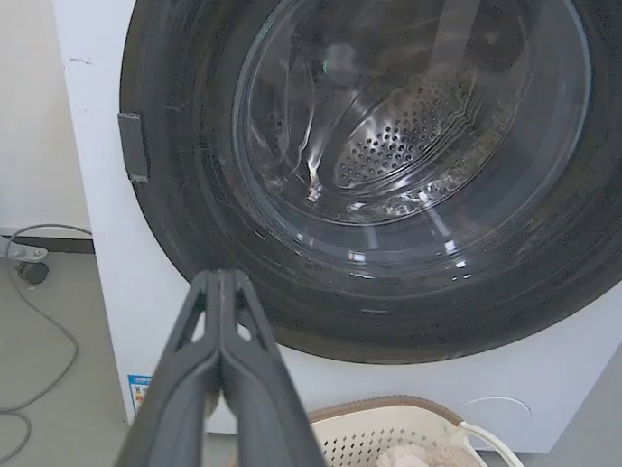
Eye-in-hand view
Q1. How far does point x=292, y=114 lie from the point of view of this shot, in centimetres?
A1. Approximately 44.6 centimetres

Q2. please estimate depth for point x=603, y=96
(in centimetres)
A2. Approximately 40.6 centimetres

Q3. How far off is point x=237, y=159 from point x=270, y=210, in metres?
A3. Approximately 0.069 metres

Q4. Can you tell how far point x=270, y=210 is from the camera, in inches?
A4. Approximately 18.7 inches

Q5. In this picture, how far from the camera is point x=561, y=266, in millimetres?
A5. Approximately 455 millimetres

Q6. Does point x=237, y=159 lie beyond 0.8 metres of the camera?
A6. No

